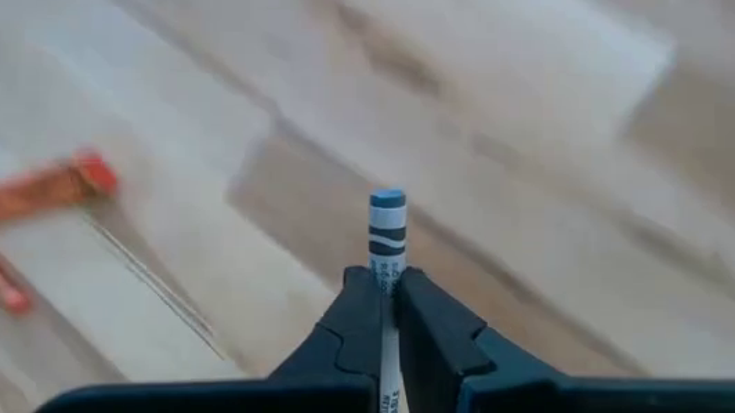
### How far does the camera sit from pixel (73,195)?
roughly 0.187 m

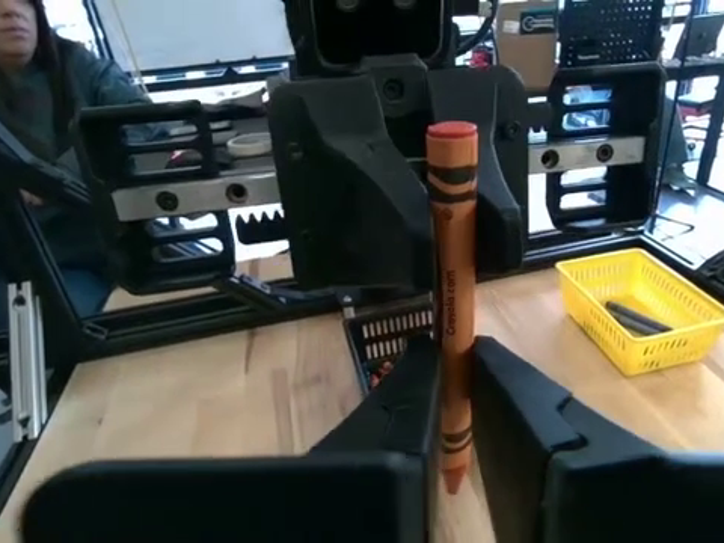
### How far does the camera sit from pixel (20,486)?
roughly 0.436 m

